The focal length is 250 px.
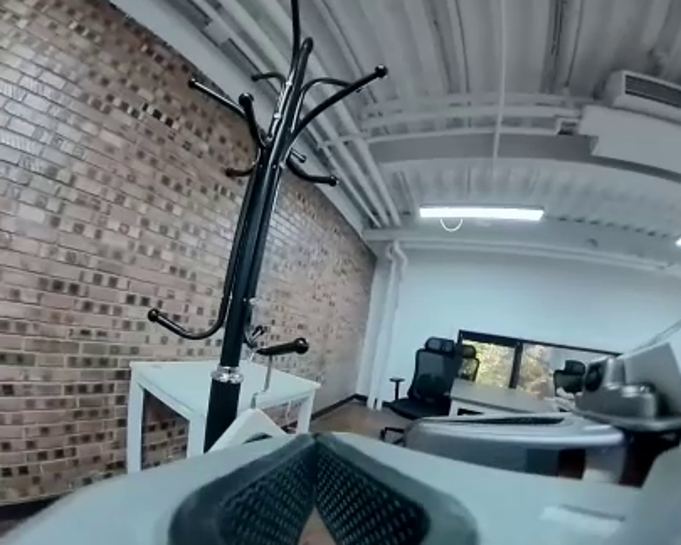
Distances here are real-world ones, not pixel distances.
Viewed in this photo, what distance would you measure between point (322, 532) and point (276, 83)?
268.3 centimetres

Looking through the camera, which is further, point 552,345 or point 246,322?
point 552,345

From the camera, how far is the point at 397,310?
3.85 m

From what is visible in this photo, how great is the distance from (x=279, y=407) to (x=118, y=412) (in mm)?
1387

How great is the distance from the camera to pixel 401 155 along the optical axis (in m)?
2.33

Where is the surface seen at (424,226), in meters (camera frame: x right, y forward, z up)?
(1.131, 3.414, 0.638)

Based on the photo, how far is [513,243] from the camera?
9.679 ft

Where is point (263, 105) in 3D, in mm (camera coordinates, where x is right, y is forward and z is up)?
(-534, 1692, 1247)

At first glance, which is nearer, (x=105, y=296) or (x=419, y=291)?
(x=105, y=296)

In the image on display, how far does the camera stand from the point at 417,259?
402.2cm

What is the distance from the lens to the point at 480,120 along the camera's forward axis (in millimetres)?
1986

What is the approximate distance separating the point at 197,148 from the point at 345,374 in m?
3.09

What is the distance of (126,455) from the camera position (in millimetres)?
801

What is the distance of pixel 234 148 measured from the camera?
1.50m

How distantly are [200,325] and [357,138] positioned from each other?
179.0 cm

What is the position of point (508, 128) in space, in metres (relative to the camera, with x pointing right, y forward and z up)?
(1.247, 1.655, 1.098)

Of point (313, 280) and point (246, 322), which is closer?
point (246, 322)

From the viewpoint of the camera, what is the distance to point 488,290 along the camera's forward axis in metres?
3.53

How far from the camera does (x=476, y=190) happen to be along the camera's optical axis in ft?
9.92

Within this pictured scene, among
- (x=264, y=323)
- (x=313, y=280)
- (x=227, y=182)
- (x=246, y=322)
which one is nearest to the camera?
(x=246, y=322)

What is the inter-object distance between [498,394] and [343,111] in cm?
261.7

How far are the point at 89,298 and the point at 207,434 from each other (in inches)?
37.54

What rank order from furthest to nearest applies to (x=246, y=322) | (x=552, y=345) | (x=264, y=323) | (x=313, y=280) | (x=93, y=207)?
(x=552, y=345)
(x=313, y=280)
(x=264, y=323)
(x=93, y=207)
(x=246, y=322)
